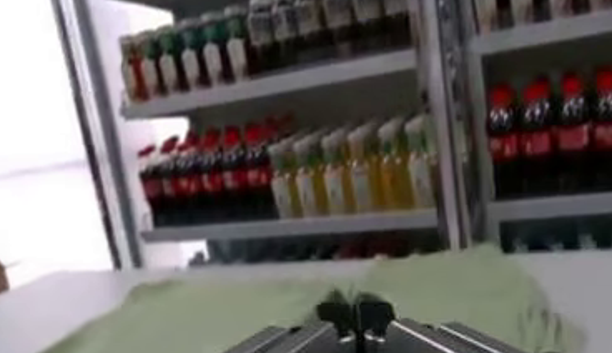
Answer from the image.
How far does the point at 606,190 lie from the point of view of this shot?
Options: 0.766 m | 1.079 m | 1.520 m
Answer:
1.079 m
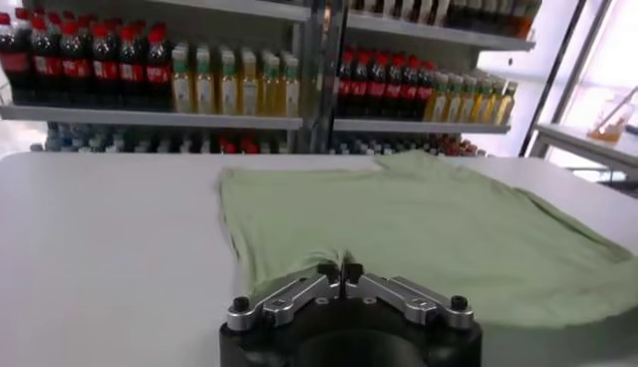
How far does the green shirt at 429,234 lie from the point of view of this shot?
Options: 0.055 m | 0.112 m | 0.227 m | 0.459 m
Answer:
0.459 m
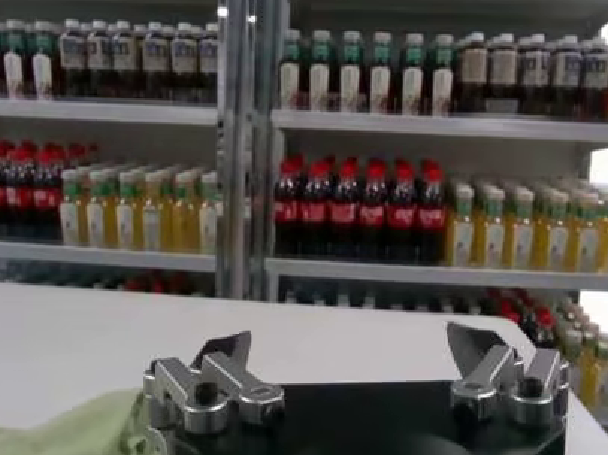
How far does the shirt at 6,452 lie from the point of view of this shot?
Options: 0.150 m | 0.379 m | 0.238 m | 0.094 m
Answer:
0.379 m
